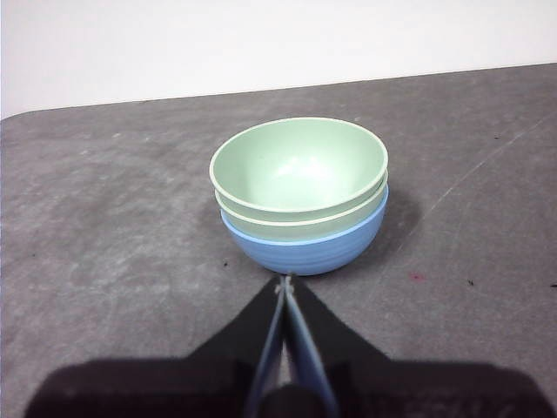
How far would I have to move to get from the surface at x=420, y=43 to the surface at x=526, y=350 in a straight line, in cm? No need to be exact.

57 centimetres

Now determine: the surface at x=420, y=43 or the surface at x=265, y=388, which is farther from the camera?

the surface at x=420, y=43

Which has more distance from the camera: the surface at x=454, y=57 or the surface at x=220, y=324?

the surface at x=454, y=57

From the camera, how far is the surface at x=526, y=350, in cm? No need to be exact.

23 centimetres

Where along the depth axis is the surface at x=466, y=158, counting from the camera, in cm? No need to be exact.

43 centimetres

Could you work out the distance between the surface at x=297, y=366 and the surface at x=454, y=57, in cm? No need to be exact.

70 centimetres

